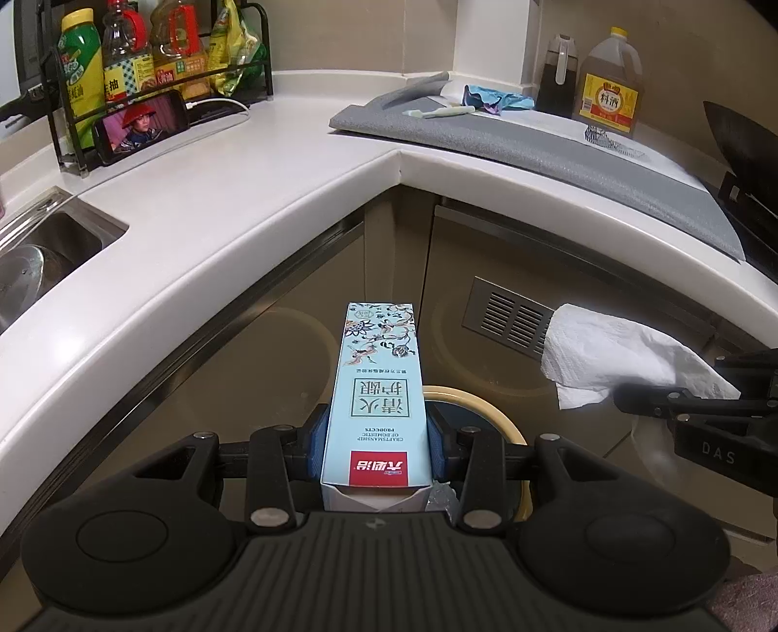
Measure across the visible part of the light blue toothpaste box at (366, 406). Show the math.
Actual size ~ 3.7 cm
Edge pixels: (331, 406), (424, 407)
Size in pixels = sqrt((424 - 331)**2 + (407 - 406)**2) = 93 px
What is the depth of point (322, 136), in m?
0.386
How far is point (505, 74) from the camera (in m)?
0.579
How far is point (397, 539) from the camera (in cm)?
5.6
